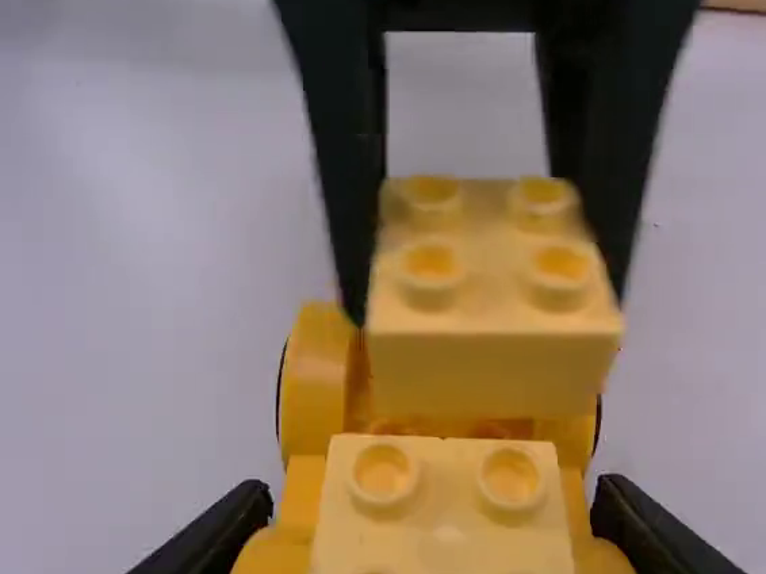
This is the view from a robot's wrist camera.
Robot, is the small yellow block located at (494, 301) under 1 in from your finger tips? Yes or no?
no

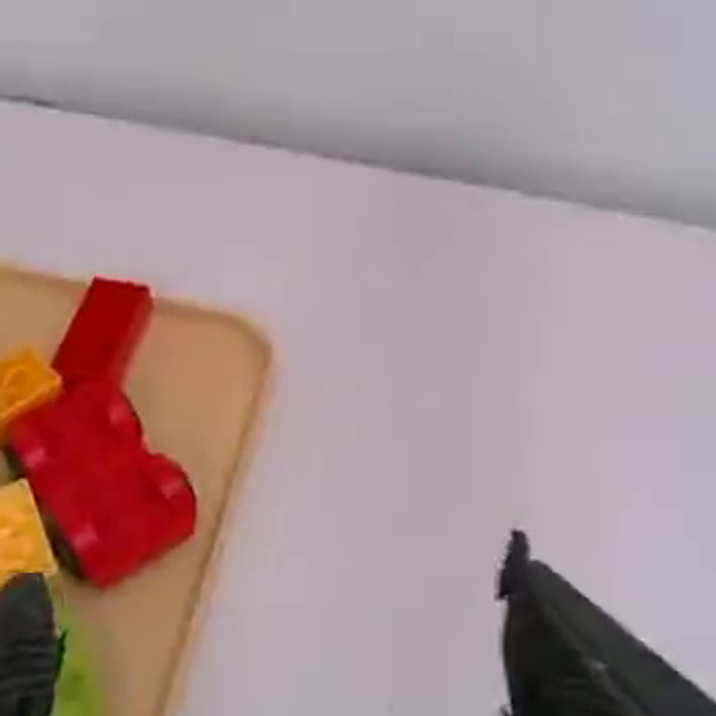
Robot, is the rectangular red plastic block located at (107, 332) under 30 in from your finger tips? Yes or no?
yes

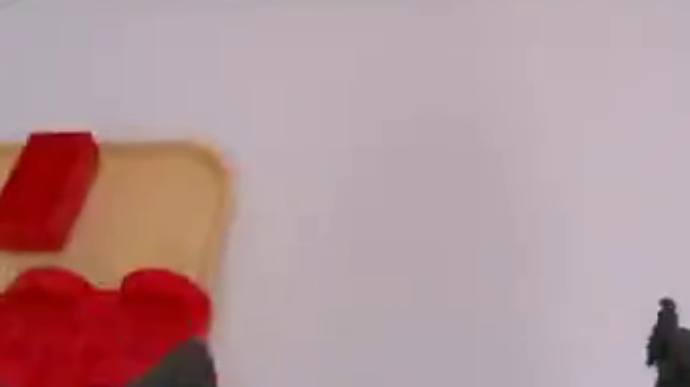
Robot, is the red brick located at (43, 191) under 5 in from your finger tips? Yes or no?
no

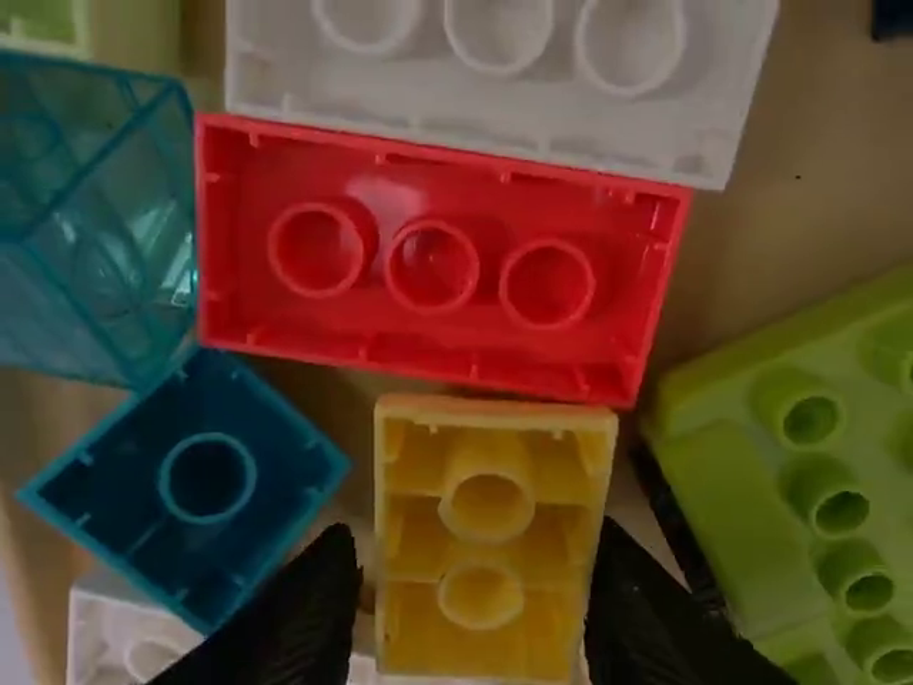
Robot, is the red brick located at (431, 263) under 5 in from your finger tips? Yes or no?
yes

